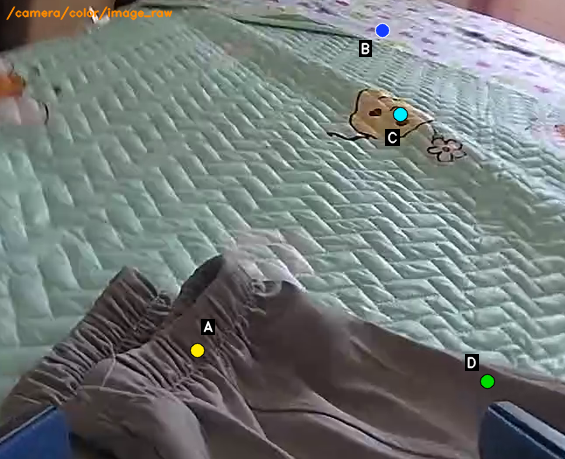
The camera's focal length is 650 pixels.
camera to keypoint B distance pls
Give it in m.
~1.023 m
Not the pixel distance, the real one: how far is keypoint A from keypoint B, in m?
~0.896 m
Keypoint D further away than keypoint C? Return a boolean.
false
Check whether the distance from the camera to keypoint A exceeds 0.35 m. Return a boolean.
false
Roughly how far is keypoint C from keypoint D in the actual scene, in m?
~0.334 m
